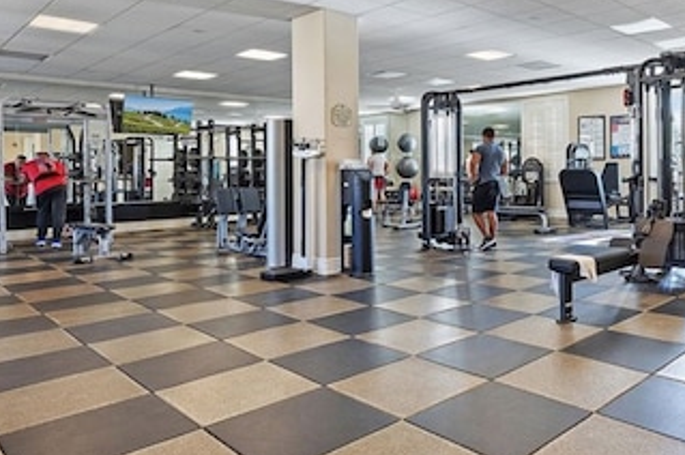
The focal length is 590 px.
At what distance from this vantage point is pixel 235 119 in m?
19.4

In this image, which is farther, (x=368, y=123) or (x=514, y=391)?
(x=368, y=123)

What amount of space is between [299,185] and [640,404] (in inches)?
193

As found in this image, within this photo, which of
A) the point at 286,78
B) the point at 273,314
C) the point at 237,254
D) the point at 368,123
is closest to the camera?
the point at 273,314

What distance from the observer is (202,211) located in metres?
12.1

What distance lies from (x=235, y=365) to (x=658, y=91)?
467 cm

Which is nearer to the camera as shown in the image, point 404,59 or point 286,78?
point 404,59

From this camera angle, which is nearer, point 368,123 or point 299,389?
point 299,389

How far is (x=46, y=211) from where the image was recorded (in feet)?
32.9

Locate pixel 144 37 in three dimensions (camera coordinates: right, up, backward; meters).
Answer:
(-2.66, 2.70, -8.88)

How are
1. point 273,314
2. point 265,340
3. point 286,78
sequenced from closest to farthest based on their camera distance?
point 265,340 < point 273,314 < point 286,78

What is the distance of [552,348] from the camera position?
356cm

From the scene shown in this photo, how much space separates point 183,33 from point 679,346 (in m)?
7.44

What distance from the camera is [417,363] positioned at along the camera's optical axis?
348cm

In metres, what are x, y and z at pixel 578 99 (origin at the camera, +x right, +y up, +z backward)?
(5.39, 2.91, -12.54)

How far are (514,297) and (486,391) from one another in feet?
7.33

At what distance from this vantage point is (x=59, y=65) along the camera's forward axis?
1118 centimetres

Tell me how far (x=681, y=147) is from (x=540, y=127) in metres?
8.53

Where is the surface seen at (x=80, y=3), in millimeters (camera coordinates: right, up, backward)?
(-2837, 2557, -7238)

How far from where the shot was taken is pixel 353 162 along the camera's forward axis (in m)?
6.81

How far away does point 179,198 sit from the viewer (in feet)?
43.2

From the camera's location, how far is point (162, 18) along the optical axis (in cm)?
777

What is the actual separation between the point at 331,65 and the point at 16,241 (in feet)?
21.3
